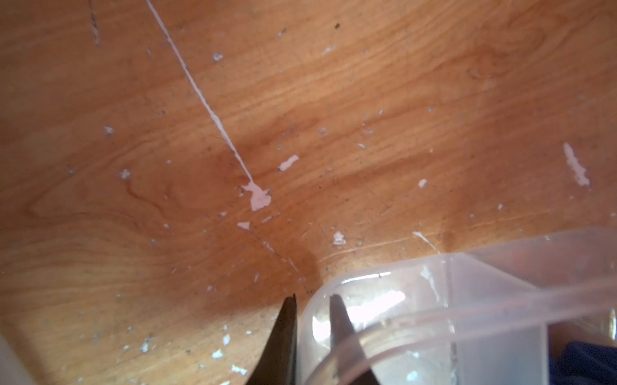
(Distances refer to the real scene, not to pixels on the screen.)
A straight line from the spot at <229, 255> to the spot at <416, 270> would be 10 cm long.
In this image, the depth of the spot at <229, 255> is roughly 10 cm.
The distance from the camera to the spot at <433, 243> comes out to 11 cm.
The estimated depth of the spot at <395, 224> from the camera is 11 cm.
